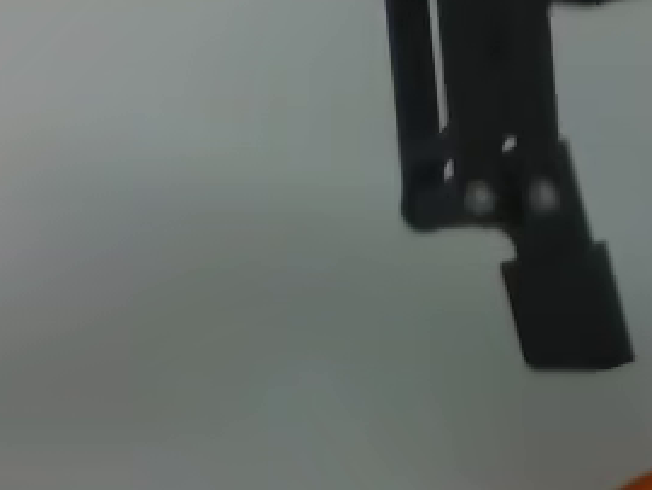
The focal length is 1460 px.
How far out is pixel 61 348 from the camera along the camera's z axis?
33.3 cm

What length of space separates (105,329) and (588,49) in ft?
0.49

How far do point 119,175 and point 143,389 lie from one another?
58mm

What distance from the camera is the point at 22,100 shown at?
1.208 feet

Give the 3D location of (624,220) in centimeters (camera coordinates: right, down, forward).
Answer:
(7.4, -0.6, 36.2)

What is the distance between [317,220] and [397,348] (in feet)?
0.13

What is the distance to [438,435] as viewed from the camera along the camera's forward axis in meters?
0.33

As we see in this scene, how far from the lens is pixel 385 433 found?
0.33 meters

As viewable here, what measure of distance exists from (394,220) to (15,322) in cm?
9.1

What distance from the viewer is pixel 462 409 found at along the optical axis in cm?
33.1

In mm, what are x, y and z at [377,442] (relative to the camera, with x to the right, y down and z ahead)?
(11, 44, 326)

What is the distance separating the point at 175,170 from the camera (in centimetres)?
36.1

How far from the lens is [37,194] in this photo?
0.35 metres

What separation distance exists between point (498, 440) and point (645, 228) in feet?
0.24

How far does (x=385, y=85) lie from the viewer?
1.243 ft

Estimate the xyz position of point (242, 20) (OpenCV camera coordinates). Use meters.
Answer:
(-0.021, -0.057, 0.386)

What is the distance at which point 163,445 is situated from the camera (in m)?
0.32
